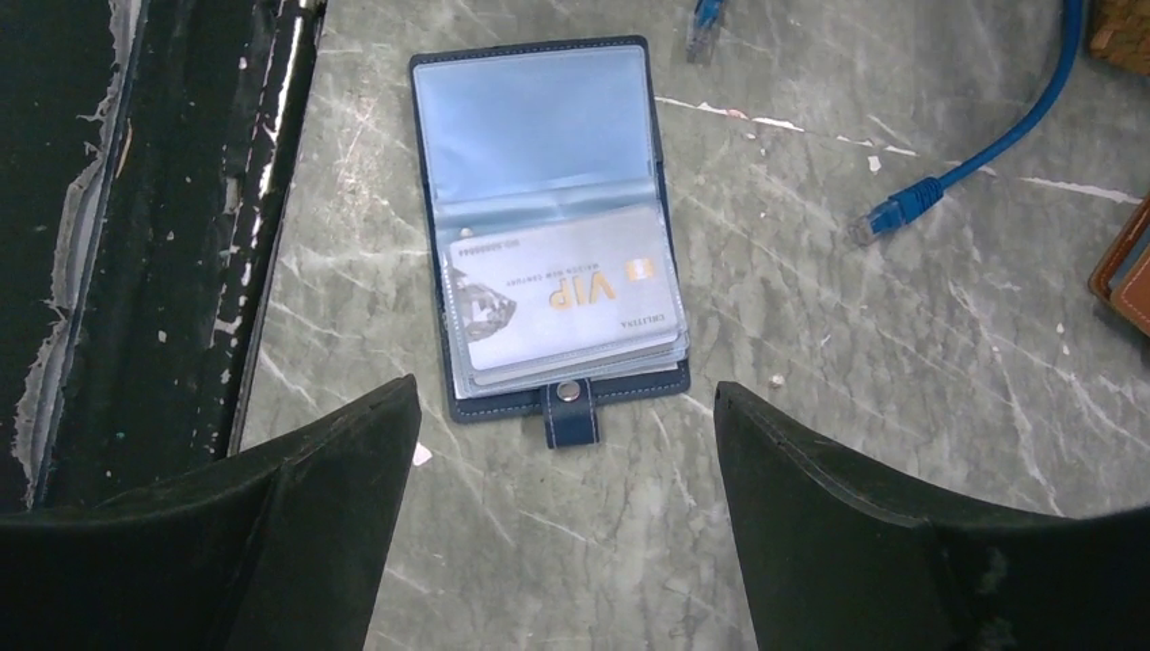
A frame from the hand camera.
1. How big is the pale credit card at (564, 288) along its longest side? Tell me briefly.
Somewhere around 8.9 cm.
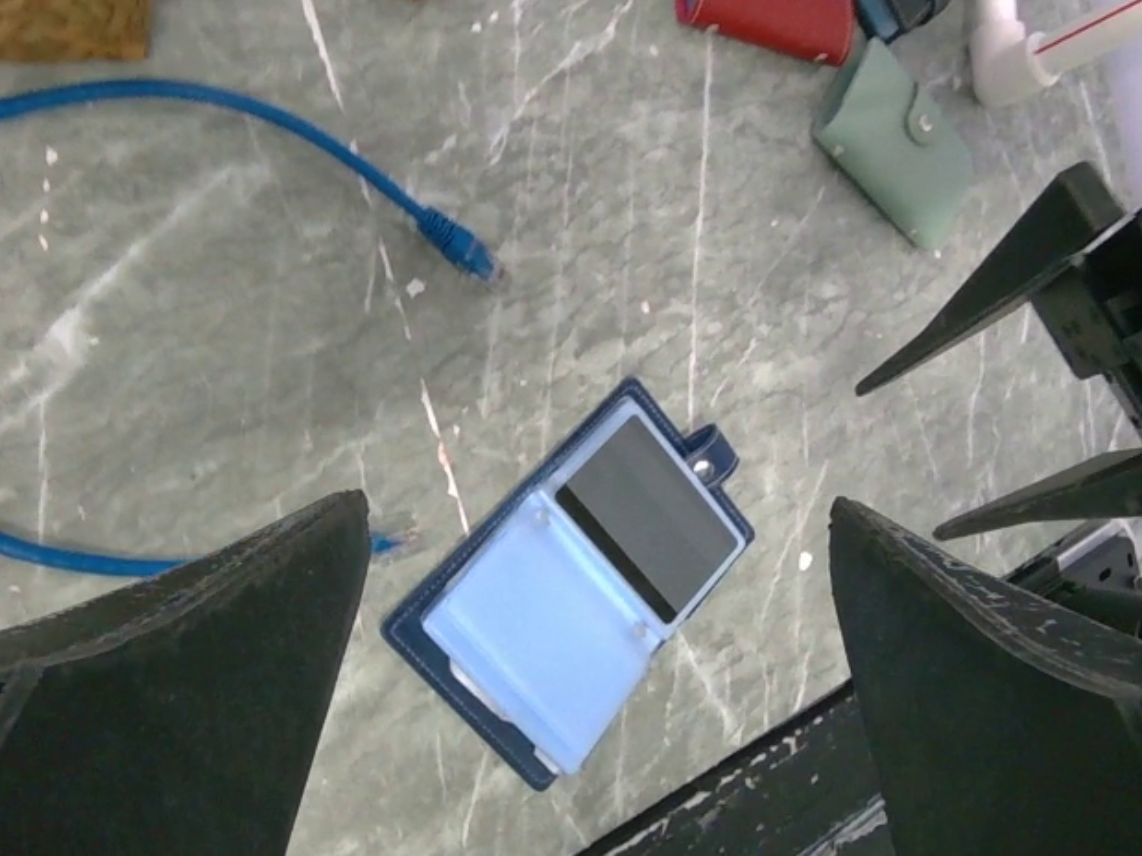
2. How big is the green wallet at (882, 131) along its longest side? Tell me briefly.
Somewhere around 10.9 cm.
